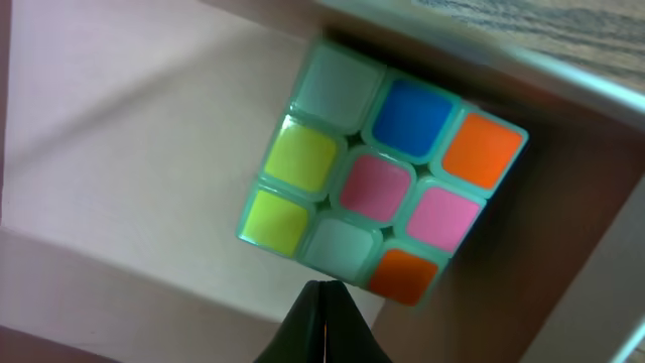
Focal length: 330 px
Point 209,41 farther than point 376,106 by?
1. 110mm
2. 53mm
2. 53mm
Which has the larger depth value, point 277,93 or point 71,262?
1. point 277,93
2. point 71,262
2. point 71,262
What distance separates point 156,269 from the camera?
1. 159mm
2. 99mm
1. 159mm
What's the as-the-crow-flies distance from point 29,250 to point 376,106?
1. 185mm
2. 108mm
1. 185mm
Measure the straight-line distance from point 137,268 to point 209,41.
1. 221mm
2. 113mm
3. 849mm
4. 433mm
2. 113mm
